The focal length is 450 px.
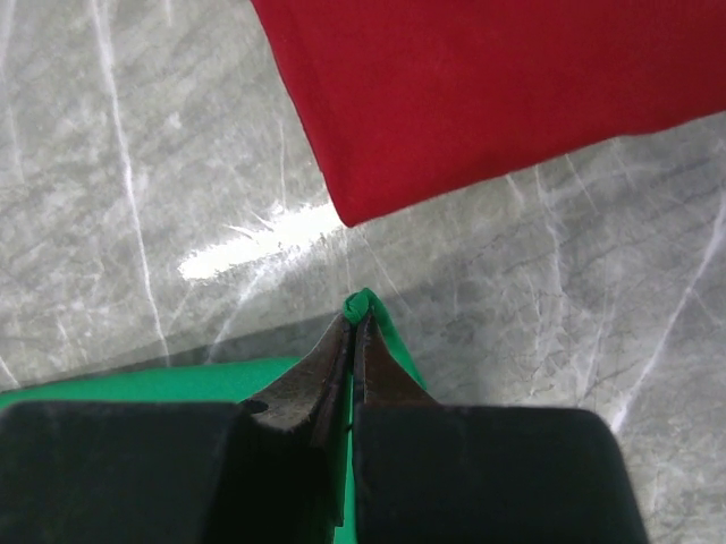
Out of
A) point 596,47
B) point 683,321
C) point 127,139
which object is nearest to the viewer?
point 596,47

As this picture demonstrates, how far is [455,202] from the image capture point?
0.21m

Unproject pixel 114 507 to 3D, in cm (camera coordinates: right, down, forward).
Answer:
(-1.7, 1.6, 2.9)

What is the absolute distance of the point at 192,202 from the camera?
24.3 centimetres

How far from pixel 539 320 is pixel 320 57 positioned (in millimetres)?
154

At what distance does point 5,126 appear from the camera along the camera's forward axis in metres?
0.26

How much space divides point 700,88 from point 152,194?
25.8cm

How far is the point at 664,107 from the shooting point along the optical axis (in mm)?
159

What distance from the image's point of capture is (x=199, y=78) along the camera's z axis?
8.91 inches

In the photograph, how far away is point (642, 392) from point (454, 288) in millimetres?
101

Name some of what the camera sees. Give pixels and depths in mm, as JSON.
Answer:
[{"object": "small green tuft", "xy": [361, 305], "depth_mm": 149}]

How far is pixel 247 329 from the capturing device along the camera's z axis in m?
0.25

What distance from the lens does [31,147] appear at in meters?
0.26

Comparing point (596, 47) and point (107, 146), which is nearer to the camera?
point (596, 47)

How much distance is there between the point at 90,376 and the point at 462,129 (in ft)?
0.91

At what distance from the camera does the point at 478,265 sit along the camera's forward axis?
21.4 cm

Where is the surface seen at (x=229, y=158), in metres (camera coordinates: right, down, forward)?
(-0.074, -0.059, 0.232)

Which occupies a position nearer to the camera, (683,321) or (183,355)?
(683,321)
